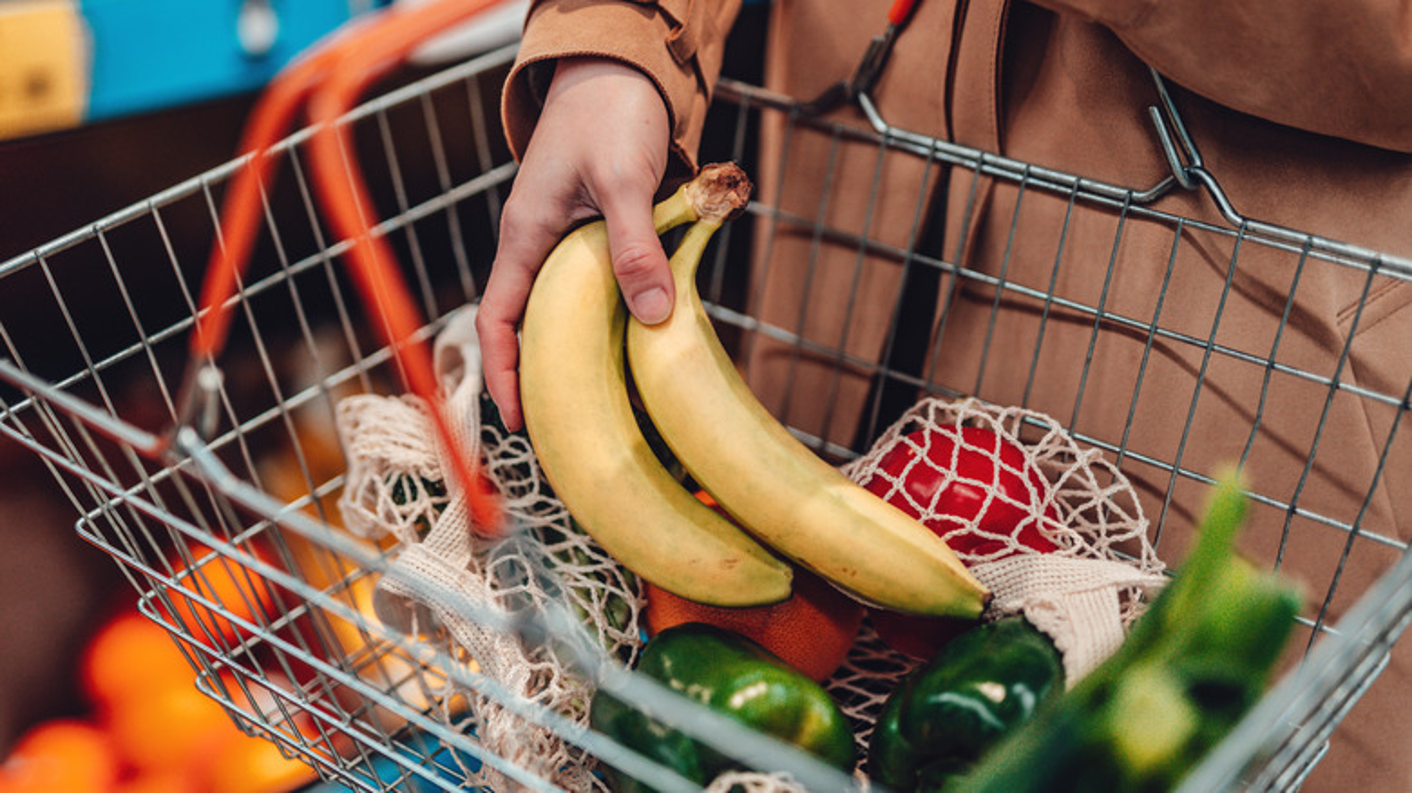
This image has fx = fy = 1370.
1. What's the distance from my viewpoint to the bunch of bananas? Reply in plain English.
Maybe 514 mm.
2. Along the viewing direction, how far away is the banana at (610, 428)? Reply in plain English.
515 mm.
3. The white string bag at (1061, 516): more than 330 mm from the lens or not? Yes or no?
yes
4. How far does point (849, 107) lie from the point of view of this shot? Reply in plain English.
674 mm or so.
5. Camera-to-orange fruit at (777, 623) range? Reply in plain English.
The depth is 526 mm.
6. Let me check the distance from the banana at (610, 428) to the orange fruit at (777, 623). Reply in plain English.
~99 mm
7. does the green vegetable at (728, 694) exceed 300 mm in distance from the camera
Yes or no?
yes
